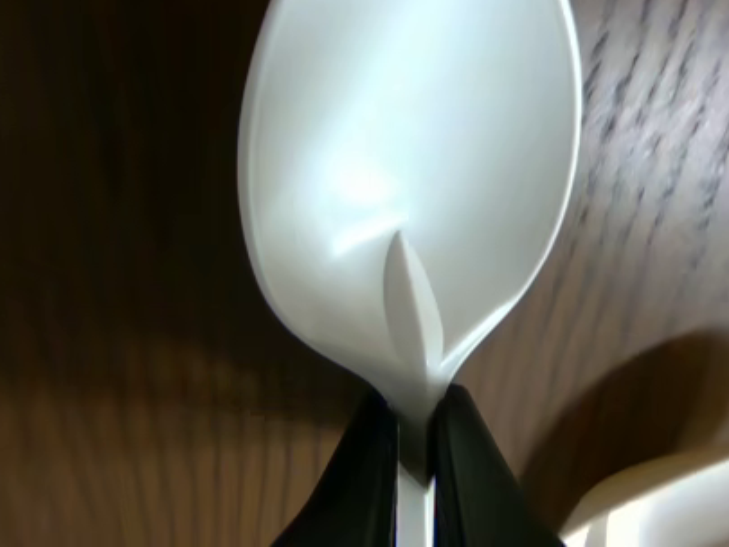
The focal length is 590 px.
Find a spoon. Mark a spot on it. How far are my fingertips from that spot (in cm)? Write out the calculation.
Where the fingertips would meet: pixel (402, 435), depth ≈ 9.5 cm
Spoon: pixel (411, 114), depth ≈ 6.7 cm
Ahead = object depth - fingertip depth = 6.7 - 9.5 = -2.8 cm
Right of the fingertips ≈ 0.1 cm
Down from the fingertips ≈ -4.7 cm
Straight-line distance = √(ahead² + right² + down²) = √((-2.8)² + 0.1² + (-4.7)²) = 5.5 cm
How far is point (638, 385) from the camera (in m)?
0.10
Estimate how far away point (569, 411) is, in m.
0.10
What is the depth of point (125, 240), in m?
0.07
